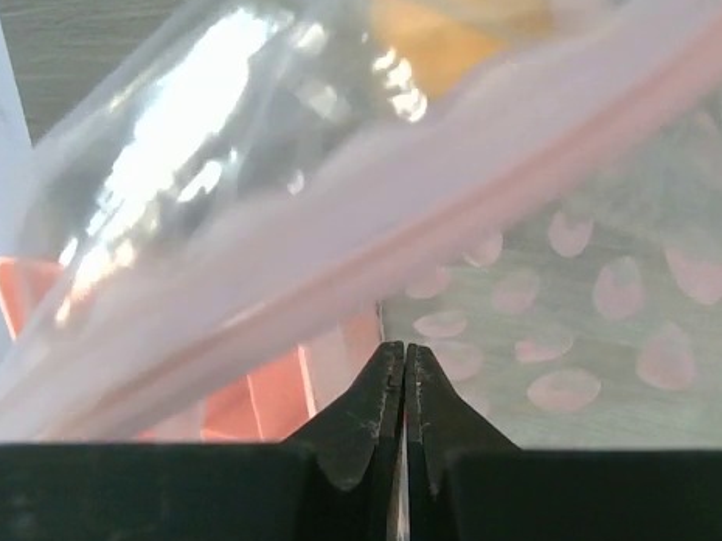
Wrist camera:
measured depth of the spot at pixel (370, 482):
6.9 centimeters
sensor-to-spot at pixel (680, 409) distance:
29.1 centimeters
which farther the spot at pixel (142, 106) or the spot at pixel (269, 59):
The spot at pixel (142, 106)
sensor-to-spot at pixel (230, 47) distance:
36.0 centimeters
